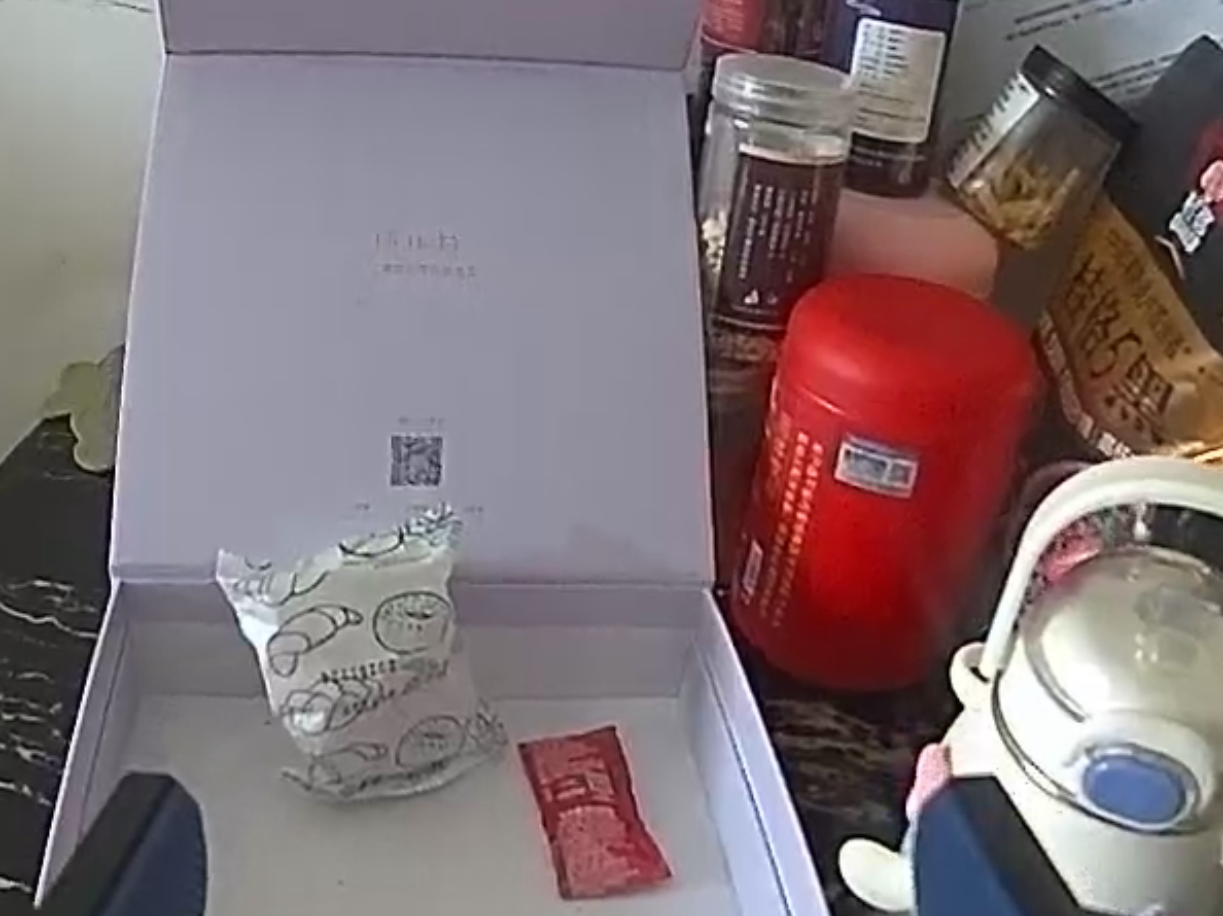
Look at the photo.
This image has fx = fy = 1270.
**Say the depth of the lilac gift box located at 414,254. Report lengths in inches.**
about 19.4in

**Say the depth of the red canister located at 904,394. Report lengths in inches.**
about 17.6in

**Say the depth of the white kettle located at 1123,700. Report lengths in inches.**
about 11.3in

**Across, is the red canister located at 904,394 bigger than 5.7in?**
no

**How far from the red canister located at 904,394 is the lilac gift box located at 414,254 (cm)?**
about 19.6cm

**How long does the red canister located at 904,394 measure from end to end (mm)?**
about 169mm

